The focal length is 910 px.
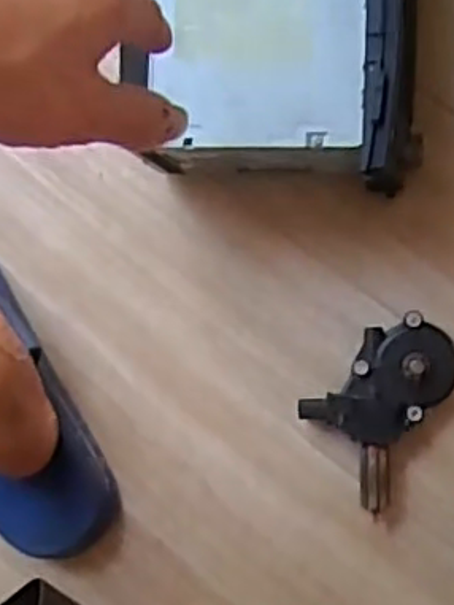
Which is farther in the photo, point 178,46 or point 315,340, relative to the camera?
point 315,340

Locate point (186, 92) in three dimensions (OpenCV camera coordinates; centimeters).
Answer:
(-2.5, -12.9, 56.6)

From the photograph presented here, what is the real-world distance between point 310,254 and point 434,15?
0.615 ft

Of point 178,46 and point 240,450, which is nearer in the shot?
point 178,46

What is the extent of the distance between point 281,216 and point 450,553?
275 millimetres

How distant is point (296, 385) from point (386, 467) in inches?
3.49

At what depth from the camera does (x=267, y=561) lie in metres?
0.660

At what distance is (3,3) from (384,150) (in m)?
0.301

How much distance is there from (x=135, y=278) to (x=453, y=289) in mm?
233

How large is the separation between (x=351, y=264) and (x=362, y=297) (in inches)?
1.01

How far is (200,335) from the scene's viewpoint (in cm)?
67.7

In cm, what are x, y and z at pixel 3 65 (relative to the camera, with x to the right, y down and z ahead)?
(-7.0, -7.4, 28.9)

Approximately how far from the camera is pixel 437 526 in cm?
64.8

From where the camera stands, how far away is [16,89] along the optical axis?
0.973 ft

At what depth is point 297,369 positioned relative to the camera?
0.663m

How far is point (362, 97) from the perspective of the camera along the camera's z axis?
0.542m

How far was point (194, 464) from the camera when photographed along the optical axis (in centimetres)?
67.5

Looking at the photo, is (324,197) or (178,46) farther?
(324,197)

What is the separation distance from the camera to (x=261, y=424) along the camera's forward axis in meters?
0.667

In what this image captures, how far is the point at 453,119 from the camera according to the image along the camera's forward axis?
63.8cm

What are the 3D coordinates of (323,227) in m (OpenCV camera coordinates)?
(0.070, -0.054, 0.660)
